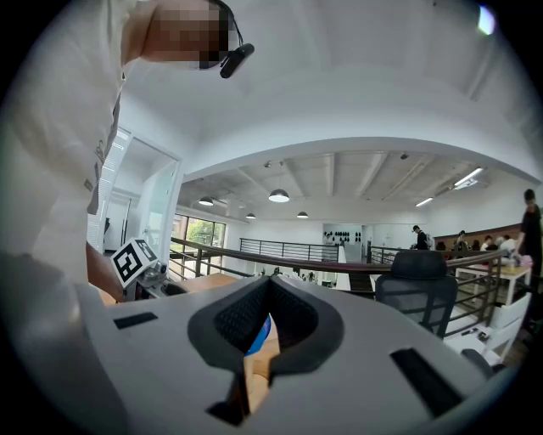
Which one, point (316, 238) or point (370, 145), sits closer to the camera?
point (370, 145)

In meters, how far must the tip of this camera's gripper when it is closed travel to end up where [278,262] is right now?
1.087

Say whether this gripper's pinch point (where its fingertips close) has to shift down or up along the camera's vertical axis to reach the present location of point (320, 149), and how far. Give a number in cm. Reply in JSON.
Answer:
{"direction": "up", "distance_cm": 76.5}

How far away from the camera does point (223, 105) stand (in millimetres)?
1933

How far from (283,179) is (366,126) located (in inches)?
160.70

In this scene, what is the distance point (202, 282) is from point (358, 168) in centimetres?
502.8

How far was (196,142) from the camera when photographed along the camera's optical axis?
2.112m

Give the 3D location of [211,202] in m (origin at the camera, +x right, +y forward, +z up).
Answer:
(-2.141, 4.217, 0.427)

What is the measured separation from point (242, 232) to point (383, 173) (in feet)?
25.277

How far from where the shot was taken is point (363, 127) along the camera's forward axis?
98.1 cm

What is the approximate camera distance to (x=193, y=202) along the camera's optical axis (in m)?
4.883

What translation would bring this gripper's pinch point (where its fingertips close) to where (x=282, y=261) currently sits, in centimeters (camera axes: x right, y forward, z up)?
(9.9, 100.4, -36.7)

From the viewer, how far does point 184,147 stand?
191.7 centimetres

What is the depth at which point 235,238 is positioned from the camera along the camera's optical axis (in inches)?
299.74

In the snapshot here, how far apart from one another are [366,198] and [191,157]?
7211mm

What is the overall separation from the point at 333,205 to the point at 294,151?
5.726 m

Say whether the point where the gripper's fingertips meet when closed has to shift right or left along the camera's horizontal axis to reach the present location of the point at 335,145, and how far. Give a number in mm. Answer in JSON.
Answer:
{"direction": "right", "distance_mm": 666}

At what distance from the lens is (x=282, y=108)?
1466 millimetres

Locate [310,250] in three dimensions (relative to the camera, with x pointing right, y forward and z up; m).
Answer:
(2.009, 6.423, -1.861)

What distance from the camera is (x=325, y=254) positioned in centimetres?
616.0

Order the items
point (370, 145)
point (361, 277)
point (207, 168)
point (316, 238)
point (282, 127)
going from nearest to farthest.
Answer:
point (370, 145) < point (282, 127) < point (207, 168) < point (361, 277) < point (316, 238)

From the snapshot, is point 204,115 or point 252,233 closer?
point 204,115

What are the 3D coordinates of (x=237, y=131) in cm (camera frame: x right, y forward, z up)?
(-54.5, 171.8, 128.1)

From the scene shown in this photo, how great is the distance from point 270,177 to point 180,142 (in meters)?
3.500

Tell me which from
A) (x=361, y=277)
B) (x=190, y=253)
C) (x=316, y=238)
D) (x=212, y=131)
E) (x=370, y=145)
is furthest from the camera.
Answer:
(x=316, y=238)

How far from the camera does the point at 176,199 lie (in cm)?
186.0

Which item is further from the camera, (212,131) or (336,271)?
(212,131)
